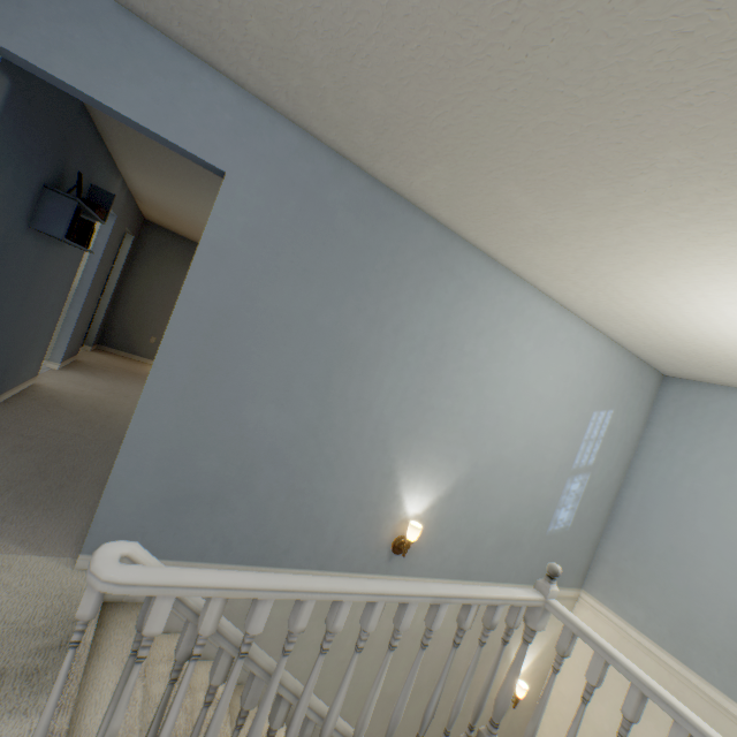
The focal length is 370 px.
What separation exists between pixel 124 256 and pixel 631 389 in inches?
297

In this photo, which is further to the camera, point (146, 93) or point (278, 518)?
point (278, 518)

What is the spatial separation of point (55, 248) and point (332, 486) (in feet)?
10.3

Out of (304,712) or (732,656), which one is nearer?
(304,712)

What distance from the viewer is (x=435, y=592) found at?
1294 millimetres

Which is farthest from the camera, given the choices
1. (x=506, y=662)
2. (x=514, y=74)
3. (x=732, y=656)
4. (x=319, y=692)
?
(x=506, y=662)

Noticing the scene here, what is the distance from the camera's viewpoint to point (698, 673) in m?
3.03

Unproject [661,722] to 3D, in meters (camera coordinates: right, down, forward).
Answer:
(2.47, 2.99, 3.11)

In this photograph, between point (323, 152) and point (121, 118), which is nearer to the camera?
point (121, 118)

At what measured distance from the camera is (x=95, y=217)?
10.5 ft

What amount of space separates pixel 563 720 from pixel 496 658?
3.43 meters

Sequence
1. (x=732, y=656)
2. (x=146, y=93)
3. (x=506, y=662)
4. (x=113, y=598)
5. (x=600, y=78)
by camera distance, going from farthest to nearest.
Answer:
(x=506, y=662), (x=732, y=656), (x=113, y=598), (x=146, y=93), (x=600, y=78)

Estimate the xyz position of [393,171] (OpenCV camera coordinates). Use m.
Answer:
(0.13, -1.07, 2.00)

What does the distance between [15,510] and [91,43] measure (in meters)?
2.36

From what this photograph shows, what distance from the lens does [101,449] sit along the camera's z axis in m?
3.11

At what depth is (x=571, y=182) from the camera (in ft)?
5.14

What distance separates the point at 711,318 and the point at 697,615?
2.65 metres

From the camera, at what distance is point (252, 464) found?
7.00 feet

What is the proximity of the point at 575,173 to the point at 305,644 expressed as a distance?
313 cm

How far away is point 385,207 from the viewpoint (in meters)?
2.22

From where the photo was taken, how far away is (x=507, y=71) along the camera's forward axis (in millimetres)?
1182

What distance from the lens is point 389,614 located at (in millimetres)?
2795

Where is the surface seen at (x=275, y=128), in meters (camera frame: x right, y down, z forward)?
(-0.47, -1.23, 1.88)
